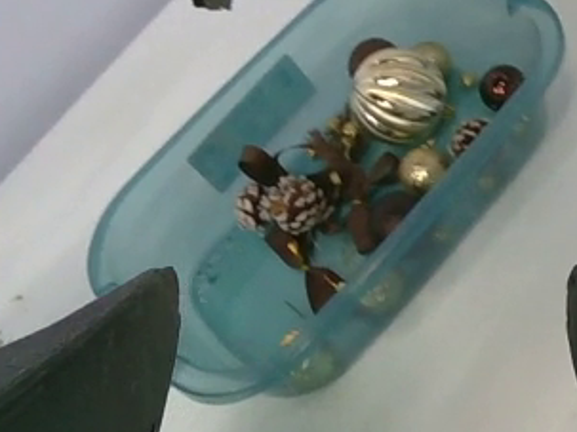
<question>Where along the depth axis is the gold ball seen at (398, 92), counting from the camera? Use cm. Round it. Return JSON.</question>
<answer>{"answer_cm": 55}</answer>
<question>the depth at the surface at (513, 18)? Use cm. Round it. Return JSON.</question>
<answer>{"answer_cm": 53}</answer>
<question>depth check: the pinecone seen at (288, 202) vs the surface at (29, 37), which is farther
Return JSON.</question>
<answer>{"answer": "surface at (29, 37)"}</answer>
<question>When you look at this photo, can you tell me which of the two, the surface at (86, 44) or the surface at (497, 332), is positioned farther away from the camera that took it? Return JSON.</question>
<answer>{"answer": "surface at (86, 44)"}</answer>
